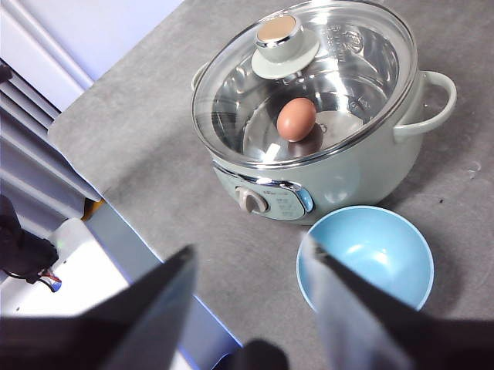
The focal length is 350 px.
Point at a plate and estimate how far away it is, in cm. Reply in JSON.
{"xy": [364, 257], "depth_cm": 36.8}
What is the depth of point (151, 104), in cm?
68.7
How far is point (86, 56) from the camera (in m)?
1.435
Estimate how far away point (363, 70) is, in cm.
41.5
